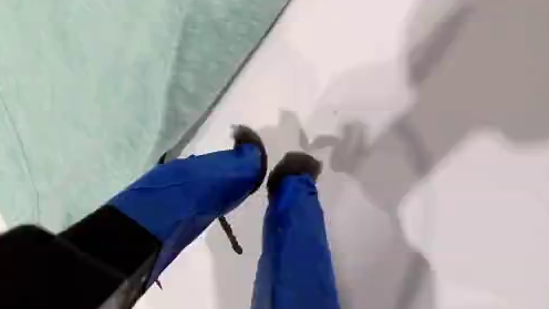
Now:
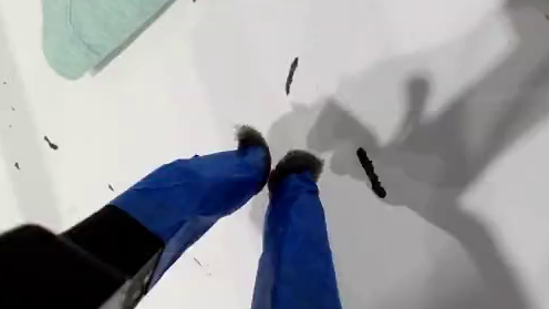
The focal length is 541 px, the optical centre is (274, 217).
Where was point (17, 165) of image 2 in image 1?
out of view
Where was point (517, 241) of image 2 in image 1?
[351, 271]
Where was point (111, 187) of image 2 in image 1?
hidden
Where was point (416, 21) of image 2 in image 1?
[263, 111]
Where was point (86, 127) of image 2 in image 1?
out of view
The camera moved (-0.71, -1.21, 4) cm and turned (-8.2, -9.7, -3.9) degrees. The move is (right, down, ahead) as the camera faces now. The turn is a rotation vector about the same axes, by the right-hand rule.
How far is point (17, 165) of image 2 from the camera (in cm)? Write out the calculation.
In image 1: out of view, so can't triangulate
Depth ≈ 27.2 cm
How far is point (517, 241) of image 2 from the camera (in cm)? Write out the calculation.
In image 1: (351, 271)
Lens distortion: small
Without the rotation = (351, 271) rotated by (8.2, 9.7, 3.9) degrees = (446, 202)
Parallax in x = 446 - 517 = -71 px
Pixels from centre = 446 - 274 = 172 px
Depth = (focal length · move right - pixels from centre · move ahead) / parallax = (541 · (-0.71) - 172 · 4) / (-71) = (-384.11 - 688) / (-71) = -1072.11 / (-71) = 15.1 cm
